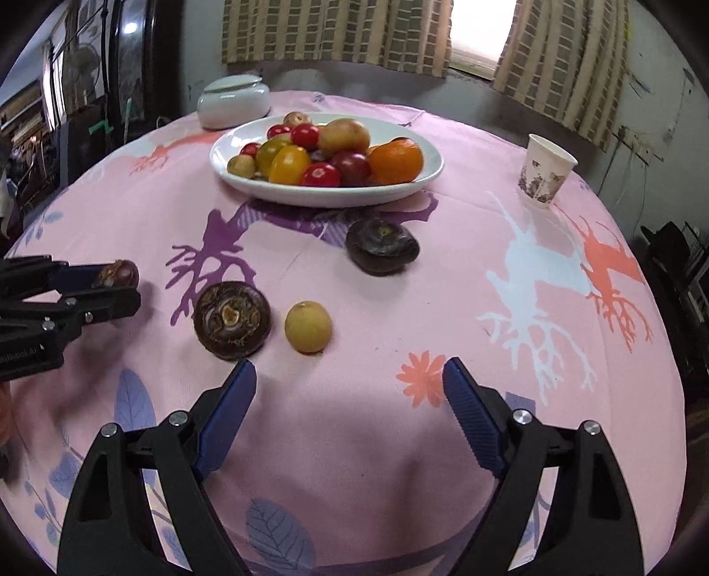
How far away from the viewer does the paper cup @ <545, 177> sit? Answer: The estimated depth of the paper cup @ <545, 177> from the camera is 0.249 m.
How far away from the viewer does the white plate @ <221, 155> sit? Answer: The estimated depth of the white plate @ <221, 155> from the camera is 0.245 m.
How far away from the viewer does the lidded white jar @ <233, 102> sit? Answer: The estimated depth of the lidded white jar @ <233, 102> from the camera is 0.339 m.
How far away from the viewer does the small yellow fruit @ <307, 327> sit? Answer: The estimated depth of the small yellow fruit @ <307, 327> from the camera is 0.132 m.
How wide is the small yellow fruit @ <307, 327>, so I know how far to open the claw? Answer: The width of the small yellow fruit @ <307, 327> is 0.025 m.
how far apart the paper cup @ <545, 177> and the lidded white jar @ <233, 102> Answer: The 3D distance between the paper cup @ <545, 177> and the lidded white jar @ <233, 102> comes to 0.471 m.
